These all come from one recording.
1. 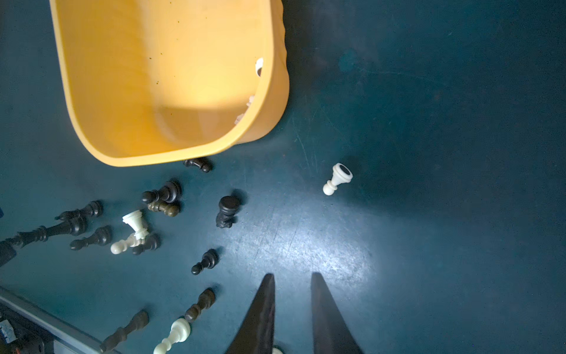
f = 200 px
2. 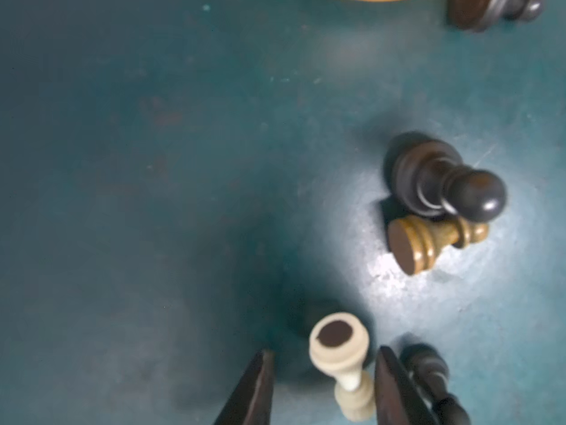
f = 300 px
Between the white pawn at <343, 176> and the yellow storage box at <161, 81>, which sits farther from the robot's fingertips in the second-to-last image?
The yellow storage box
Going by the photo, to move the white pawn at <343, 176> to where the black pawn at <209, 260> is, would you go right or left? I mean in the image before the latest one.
Left
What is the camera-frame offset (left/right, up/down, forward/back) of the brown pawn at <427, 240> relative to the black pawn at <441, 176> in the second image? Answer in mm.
1 millimetre to the left / 15 millimetres down / 7 millimetres forward
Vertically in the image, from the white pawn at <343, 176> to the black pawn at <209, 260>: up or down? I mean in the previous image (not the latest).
Down
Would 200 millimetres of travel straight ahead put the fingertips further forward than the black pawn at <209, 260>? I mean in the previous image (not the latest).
Yes
